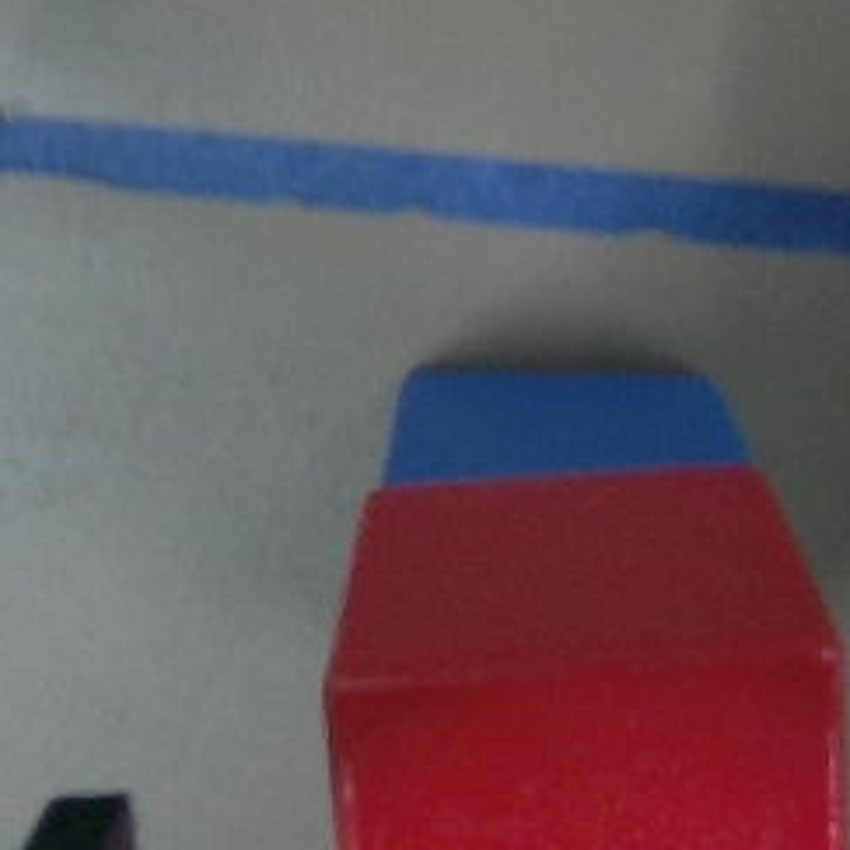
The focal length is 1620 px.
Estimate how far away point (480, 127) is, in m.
0.238
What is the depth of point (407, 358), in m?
0.246
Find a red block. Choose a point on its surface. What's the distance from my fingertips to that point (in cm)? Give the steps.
Where the fingertips would meet: at (616, 831), depth: about 16.0 cm
Red block: at (582, 687), depth: about 15.3 cm
Ahead = object depth - fingertip depth = 15.3 - 16.0 = -0.7 cm
Right of the fingertips: about -0.4 cm
Down from the fingertips: about -1.6 cm
Distance = sqrt(ahead^2 + right^2 + down^2) = sqrt((-0.7)^2 + (-0.4)^2 + (-1.6)^2) = 1.8 cm
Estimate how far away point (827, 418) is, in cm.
24.8
